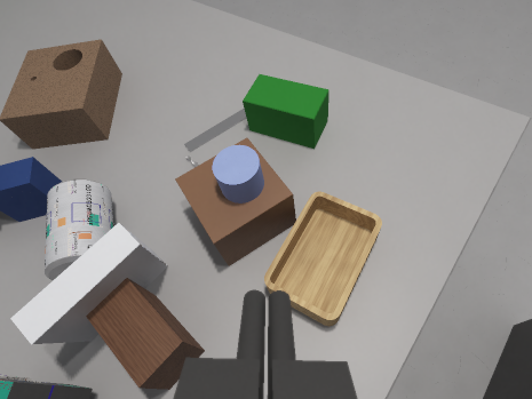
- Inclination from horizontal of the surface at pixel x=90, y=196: 48°
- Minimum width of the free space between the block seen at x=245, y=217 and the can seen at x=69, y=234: 96 mm
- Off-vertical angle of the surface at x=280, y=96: 90°
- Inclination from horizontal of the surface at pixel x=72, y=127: 90°
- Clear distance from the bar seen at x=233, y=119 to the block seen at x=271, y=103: 5 mm
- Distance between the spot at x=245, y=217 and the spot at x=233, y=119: 215 mm
